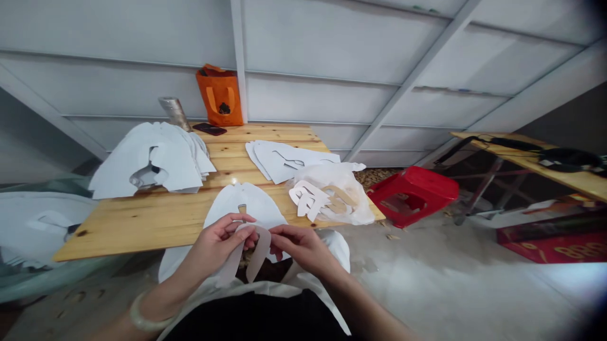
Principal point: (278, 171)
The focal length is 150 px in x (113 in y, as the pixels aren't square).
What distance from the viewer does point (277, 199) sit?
18.13 inches

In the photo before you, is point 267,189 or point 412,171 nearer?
point 267,189

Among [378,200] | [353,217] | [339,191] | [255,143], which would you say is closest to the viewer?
[353,217]

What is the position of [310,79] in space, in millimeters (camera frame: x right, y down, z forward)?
(169, -652, 801)

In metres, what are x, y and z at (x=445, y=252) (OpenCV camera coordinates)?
(1.206, 0.786, 1.085)

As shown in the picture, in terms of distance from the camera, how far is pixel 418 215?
1104 millimetres

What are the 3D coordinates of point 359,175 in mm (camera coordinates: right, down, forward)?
(841, 52, 1565)

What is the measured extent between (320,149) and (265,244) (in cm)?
59.8

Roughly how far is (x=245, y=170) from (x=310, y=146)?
355 mm

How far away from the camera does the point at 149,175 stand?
1.367 ft

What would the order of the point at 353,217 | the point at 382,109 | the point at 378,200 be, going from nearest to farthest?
the point at 353,217 < the point at 382,109 < the point at 378,200

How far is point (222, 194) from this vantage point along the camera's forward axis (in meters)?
0.433

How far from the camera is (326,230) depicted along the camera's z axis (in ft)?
2.034

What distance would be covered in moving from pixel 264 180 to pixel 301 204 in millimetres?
164

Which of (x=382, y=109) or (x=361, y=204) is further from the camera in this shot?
(x=382, y=109)

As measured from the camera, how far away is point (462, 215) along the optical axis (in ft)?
4.275

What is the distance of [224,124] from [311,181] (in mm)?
618

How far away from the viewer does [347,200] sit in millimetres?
456

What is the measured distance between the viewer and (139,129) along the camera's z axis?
1.505 feet

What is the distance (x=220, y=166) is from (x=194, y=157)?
0.116m

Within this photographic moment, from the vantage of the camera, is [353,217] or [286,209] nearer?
[353,217]

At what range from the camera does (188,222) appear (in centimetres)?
36.9

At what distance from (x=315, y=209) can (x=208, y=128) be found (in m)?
0.710
